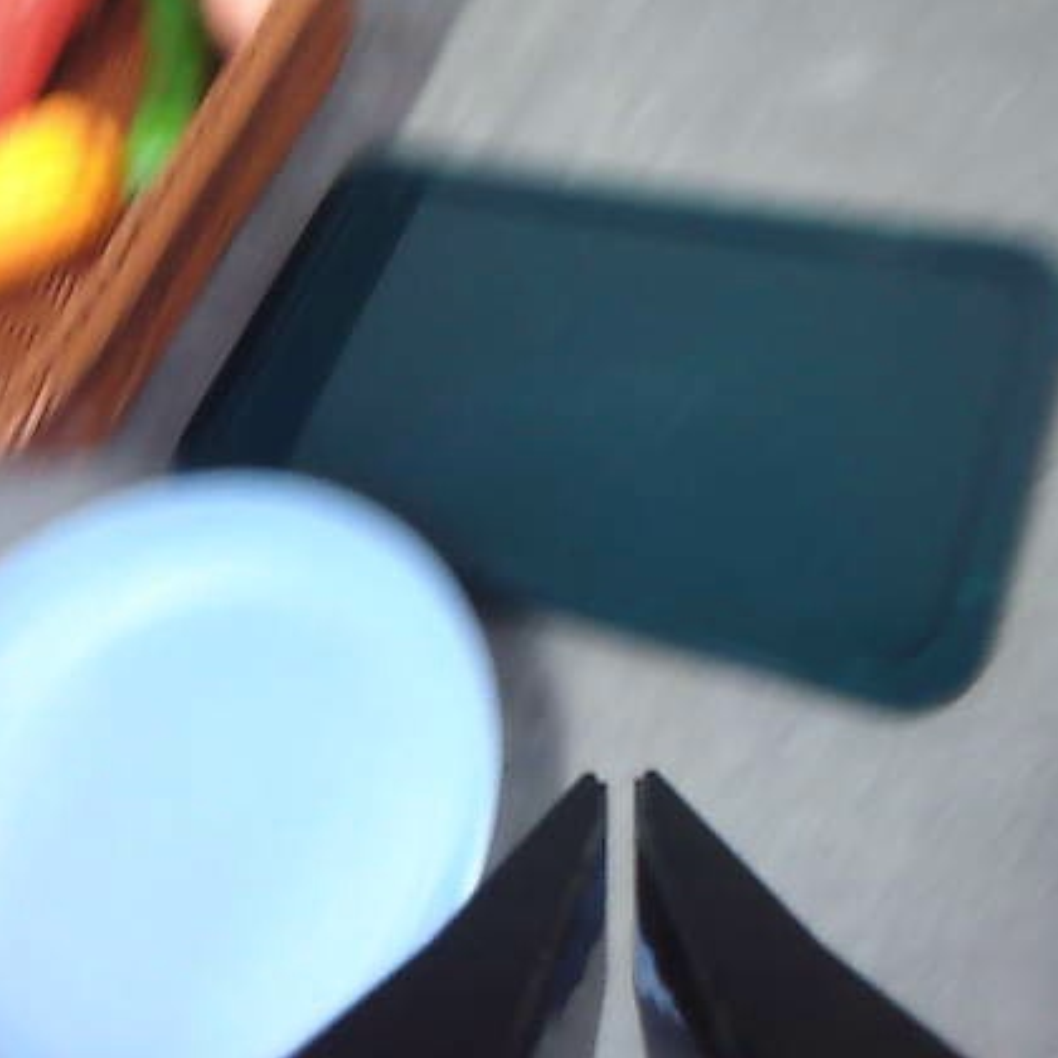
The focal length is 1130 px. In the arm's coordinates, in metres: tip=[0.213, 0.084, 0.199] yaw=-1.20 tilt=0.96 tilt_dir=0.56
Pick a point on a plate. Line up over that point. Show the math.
Plate: pixel (144, 764)
Where the gripper would land: (803, 1047)
Gap right in the image ≈ -0.188 m
Gap up in the image ≈ 0.082 m
Image right, in the arm's axes = (cos(yaw), sin(yaw)) = (cos(-1.20), sin(-1.20)) = (0.362, -0.932)
Image up, in the arm's axes = (-sin(yaw), cos(yaw)) = (0.932, 0.362)
Move = gap right * image right + gap up * image up = -0.188 * (0.362, -0.932) + 0.082 * (0.932, 0.362) = (0.008, 0.205) m
New position = tip + move = (0.213, 0.084) + (0.008, 0.205) = (0.221, 0.289) m
Length of the move = sqrt(0.008^2 + 0.205^2) = 0.205 m
Lined up already (within 0.02 m)? 0.205 >= 0.02, so no
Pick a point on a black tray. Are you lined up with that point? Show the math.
Black tray: pixel (671, 411)
Where the gripper would land: (803, 1047)
Gap right in the image ≈ -0.024 m
Gap up in the image ≈ 0.183 m
Image right, in the arm's axes = (cos(yaw), sin(yaw)) = (cos(-1.20), sin(-1.20)) = (0.362, -0.932)
Image up, in the arm's axes = (-sin(yaw), cos(yaw)) = (0.932, 0.362)
Move = gap right * image right + gap up * image up = -0.024 * (0.362, -0.932) + 0.183 * (0.932, 0.362) = (0.162, 0.089) m
New position = tip + move = (0.213, 0.084) + (0.162, 0.089) = (0.375, 0.173) m
Length of the move = sqrt(0.162^2 + 0.089^2) = 0.185 m
Lined up (within 0.02 m)? 0.185 >= 0.02, so no
